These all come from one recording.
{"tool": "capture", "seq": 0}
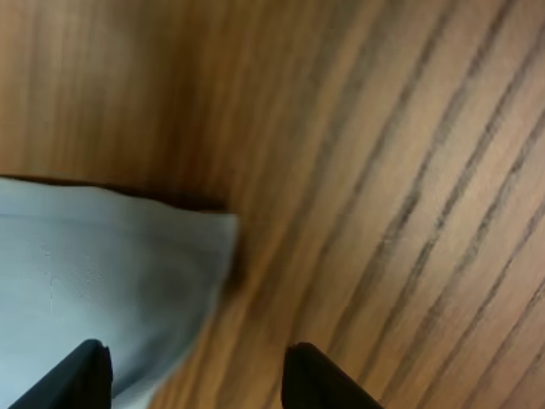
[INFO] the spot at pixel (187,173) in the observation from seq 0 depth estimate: 4 inches
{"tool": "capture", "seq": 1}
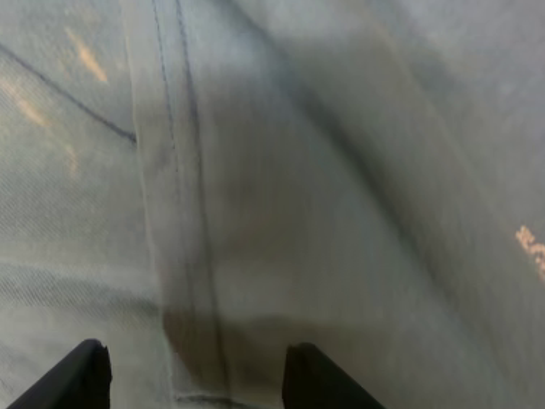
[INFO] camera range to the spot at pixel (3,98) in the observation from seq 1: 5 inches
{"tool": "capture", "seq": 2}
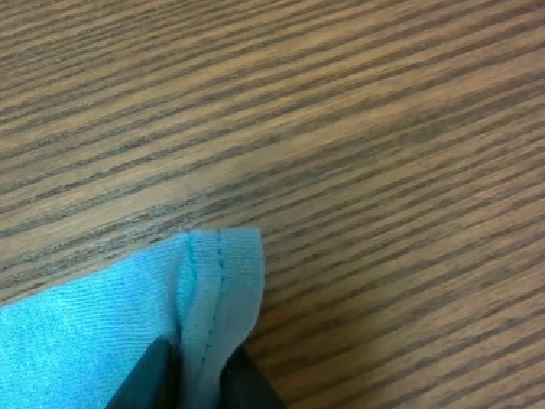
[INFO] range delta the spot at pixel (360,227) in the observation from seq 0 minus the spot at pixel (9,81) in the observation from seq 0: 1 inch
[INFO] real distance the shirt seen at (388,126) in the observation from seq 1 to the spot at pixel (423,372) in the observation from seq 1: 2 inches
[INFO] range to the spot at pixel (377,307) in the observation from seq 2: 4 inches
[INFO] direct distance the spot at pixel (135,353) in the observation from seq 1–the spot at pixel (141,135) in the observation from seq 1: 2 inches
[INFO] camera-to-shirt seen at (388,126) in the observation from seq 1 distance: 5 inches
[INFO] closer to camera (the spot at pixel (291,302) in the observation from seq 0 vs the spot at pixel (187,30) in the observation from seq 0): the spot at pixel (187,30) in the observation from seq 0
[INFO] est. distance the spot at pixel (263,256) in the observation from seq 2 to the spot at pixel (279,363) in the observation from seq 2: 1 inch
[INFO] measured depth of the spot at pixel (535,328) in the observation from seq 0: 5 inches
